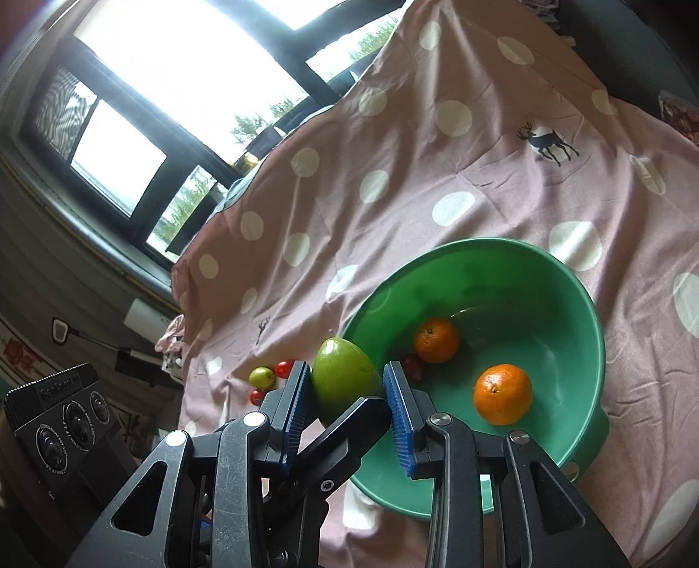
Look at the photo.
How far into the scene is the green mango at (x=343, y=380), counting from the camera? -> The depth is 4.3 inches.
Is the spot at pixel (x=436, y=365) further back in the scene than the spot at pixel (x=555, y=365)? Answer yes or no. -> yes
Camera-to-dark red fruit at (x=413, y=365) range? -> The camera is 9.3 inches from the dark red fruit at (x=413, y=365).
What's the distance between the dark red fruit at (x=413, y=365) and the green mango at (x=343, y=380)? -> Around 5.6 inches, point to point.
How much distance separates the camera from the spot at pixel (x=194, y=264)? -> Close to 26.5 inches.
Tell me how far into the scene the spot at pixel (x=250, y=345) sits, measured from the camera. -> I'd say 19.9 inches.
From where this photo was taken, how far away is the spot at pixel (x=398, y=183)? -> Depth: 17.1 inches.
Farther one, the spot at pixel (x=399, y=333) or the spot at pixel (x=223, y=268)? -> It would be the spot at pixel (x=223, y=268).
